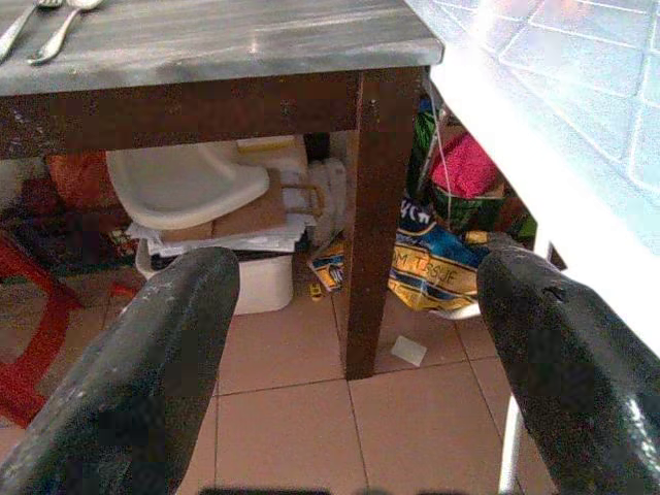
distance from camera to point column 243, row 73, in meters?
0.341
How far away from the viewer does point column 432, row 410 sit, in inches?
33.7
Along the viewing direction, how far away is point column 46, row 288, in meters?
0.942
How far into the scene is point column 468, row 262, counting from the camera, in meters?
0.826
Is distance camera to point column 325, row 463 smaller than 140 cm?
yep
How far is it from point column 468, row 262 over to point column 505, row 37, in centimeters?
51.5
